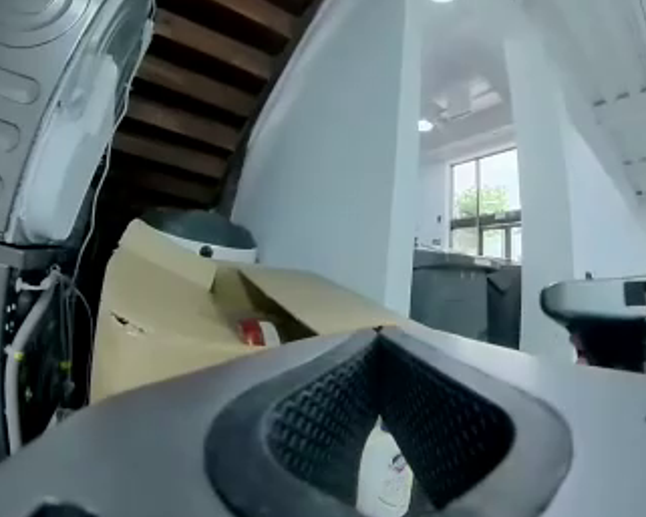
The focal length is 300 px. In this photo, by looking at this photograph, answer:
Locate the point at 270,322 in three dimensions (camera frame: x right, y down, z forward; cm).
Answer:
(-13.1, 16.3, 78.3)

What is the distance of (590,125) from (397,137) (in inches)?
108.98

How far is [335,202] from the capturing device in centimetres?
104.9

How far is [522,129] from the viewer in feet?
4.042

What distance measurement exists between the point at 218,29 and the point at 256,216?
107.5 centimetres

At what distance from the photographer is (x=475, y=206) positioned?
14.140ft

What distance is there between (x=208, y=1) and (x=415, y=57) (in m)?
1.069

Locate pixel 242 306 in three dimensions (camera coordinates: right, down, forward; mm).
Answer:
(-221, 136, 858)

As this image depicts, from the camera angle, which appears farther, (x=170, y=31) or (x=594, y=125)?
(x=594, y=125)

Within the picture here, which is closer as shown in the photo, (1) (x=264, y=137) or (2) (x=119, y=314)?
(2) (x=119, y=314)

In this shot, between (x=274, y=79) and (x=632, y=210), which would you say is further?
(x=632, y=210)

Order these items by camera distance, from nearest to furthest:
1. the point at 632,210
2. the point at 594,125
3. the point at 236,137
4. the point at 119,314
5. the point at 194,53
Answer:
1. the point at 119,314
2. the point at 194,53
3. the point at 236,137
4. the point at 594,125
5. the point at 632,210

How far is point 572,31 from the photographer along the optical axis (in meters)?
1.268

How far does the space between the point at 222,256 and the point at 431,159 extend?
4234 mm

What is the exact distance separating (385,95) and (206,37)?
1113 millimetres

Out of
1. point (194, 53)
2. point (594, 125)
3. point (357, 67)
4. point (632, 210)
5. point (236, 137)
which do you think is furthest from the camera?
point (632, 210)

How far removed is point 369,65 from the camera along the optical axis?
0.981m

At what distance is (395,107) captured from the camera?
2.717ft

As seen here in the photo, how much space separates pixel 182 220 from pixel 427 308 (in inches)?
39.01

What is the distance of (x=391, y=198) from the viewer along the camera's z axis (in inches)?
31.58

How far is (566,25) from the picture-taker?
1236 millimetres

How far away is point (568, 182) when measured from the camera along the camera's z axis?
1042 mm

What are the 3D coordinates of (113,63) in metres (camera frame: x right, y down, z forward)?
(-0.544, -0.448, 0.593)
